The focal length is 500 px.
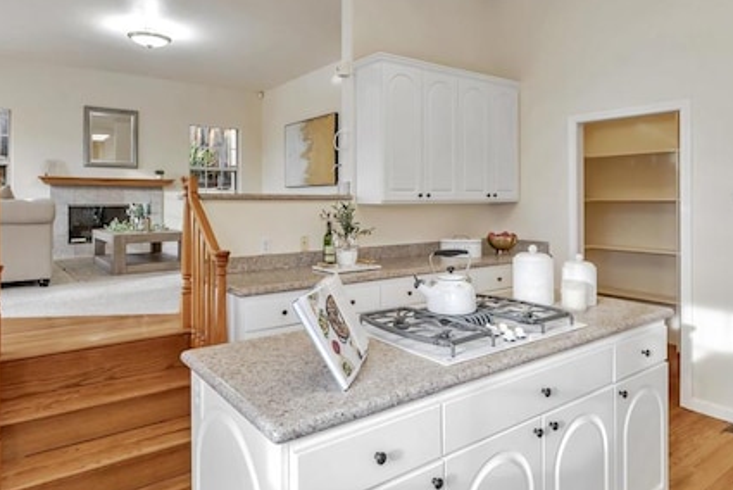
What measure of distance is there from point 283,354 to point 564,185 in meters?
3.16

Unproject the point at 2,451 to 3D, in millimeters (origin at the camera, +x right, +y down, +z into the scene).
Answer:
(-1661, 930, 2358)

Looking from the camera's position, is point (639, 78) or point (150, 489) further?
point (639, 78)

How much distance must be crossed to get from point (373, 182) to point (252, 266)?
3.40 ft

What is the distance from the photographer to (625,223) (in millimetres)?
4749

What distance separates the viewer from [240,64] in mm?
6919

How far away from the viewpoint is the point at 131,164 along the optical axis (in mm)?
7585

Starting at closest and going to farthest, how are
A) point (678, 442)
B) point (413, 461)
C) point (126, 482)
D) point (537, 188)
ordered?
1. point (413, 461)
2. point (126, 482)
3. point (678, 442)
4. point (537, 188)

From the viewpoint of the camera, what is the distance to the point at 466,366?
145cm

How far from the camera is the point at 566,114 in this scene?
3.96 metres

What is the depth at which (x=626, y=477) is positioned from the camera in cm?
204

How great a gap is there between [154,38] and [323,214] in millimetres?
2991

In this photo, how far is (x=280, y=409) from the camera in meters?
1.18

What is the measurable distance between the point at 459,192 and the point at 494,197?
0.39 metres

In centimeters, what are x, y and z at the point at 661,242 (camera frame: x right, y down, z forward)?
(259, -4, 451)

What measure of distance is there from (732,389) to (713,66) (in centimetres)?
201

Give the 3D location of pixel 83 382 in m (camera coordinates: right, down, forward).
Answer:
(-1.56, 0.74, 2.82)

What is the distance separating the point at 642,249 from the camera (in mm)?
4405

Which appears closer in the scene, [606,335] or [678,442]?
[606,335]

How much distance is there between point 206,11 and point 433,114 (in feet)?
8.94

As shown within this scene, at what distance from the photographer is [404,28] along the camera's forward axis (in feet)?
12.6

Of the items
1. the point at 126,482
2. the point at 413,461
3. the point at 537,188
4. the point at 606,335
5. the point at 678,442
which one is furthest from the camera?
the point at 537,188

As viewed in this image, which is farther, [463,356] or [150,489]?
[150,489]
